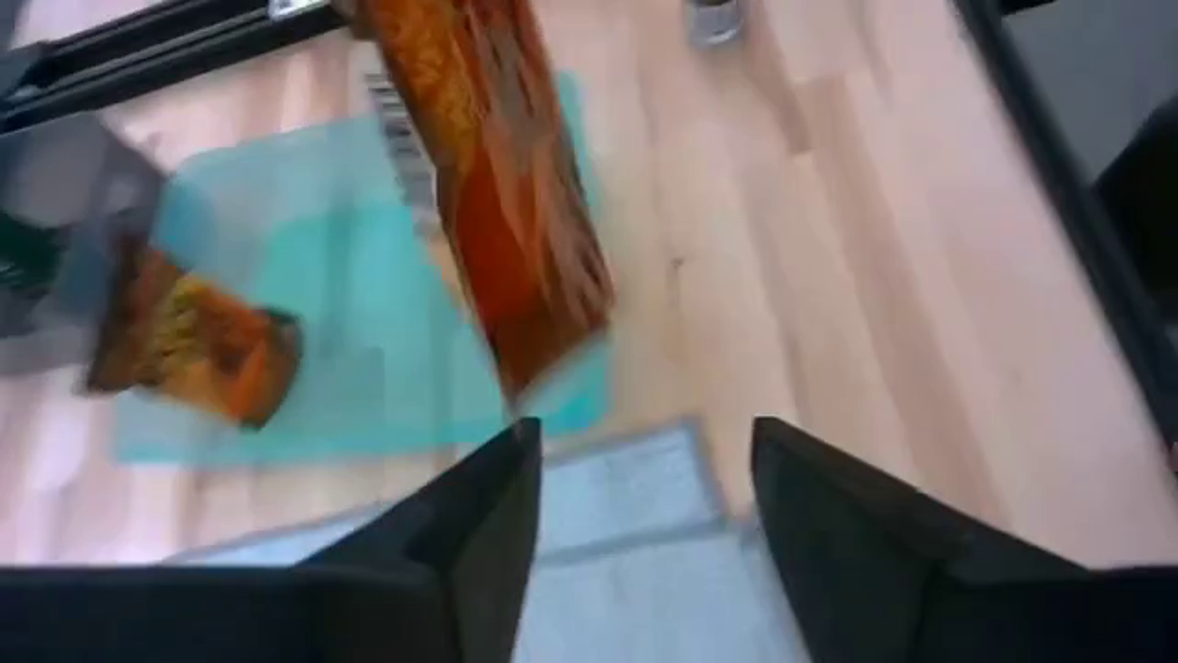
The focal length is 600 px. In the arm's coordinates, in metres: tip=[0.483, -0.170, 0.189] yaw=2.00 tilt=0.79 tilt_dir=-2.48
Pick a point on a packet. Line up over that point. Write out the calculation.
Packet: pixel (507, 203)
Where the gripper would land: (709, 534)
Error right in the picture ≈ -0.013 m
Error up in the picture ≈ 0.026 m
Picture right, in the arm's axes = (cos(yaw), sin(yaw)) = (cos(2.00), sin(2.00)) = (-0.416, 0.909)
Picture up, in the arm's axes = (-sin(yaw), cos(yaw)) = (-0.909, -0.416)
Move = error right * picture right + error up * picture up = -0.013 * (-0.416, 0.909) + 0.026 * (-0.909, -0.416) = (-0.018, -0.023) m
New position = tip + move = (0.483, -0.170) + (-0.018, -0.023) = (0.465, -0.193) m
Distance to move = sqrt((-0.018)^2 + (-0.023)^2) = 0.029 m
Lined up before moving (within 0.02 m)? 0.029 >= 0.02, so no
